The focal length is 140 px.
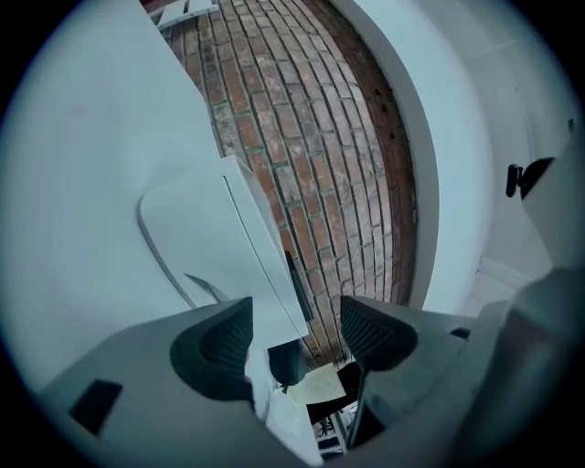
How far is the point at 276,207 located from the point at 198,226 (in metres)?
0.326

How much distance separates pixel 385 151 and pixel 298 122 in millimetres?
334

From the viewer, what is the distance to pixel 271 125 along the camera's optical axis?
33.3 centimetres

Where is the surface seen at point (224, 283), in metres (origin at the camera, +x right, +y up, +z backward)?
(-0.049, -0.038, -0.088)

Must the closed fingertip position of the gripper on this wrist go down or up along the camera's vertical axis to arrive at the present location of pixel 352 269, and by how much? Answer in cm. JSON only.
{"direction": "down", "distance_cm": 10.1}

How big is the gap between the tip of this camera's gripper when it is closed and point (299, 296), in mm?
260

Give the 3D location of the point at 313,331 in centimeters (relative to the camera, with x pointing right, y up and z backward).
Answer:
(9.3, -47.8, -56.0)

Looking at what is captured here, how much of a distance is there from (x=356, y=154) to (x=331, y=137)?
0.104m

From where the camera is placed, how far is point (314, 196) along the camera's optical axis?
16.11 inches

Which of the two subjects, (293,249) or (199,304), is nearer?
(199,304)

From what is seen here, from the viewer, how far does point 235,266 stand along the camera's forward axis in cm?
8.6

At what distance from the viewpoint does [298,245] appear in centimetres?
43.6

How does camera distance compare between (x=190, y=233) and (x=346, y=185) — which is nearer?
(x=190, y=233)

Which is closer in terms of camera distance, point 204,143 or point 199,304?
point 199,304

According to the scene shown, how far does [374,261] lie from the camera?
1.724ft

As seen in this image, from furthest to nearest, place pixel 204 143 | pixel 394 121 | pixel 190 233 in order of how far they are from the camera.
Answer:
pixel 394 121
pixel 204 143
pixel 190 233

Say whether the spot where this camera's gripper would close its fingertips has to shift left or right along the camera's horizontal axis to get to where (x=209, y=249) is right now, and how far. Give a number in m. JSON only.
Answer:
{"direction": "left", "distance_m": 0.061}

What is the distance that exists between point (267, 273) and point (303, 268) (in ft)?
1.258

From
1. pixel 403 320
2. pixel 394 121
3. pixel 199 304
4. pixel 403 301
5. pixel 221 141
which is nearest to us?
pixel 403 320

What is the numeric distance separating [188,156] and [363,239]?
60.6 cm

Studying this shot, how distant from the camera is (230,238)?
8.1cm

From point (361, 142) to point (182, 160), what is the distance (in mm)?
537

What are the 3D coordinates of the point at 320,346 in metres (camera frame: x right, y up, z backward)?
(0.142, -0.635, -0.609)

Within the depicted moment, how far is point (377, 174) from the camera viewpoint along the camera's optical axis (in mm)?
432

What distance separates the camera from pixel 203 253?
78mm

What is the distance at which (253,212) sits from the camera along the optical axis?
0.268 feet

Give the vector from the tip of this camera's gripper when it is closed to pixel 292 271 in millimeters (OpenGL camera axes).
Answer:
(-11, -46, -213)
